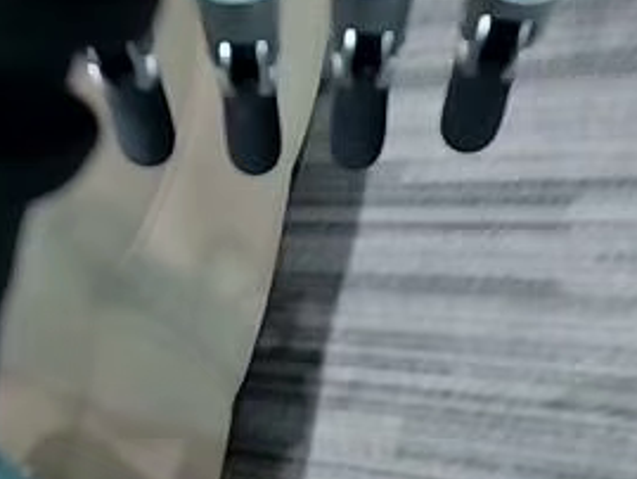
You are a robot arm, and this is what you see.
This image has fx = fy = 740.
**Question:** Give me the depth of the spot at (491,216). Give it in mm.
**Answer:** 566 mm

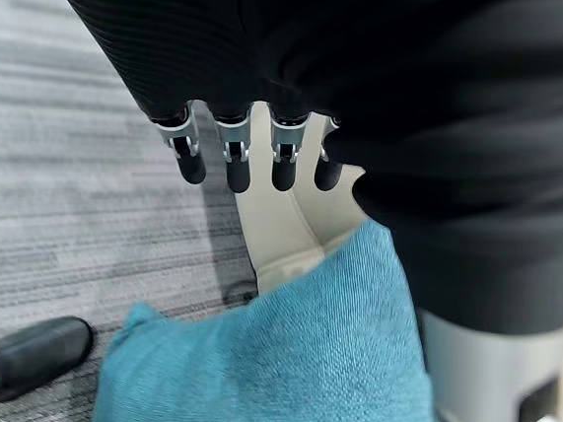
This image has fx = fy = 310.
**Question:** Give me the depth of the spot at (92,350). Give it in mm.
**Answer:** 387 mm

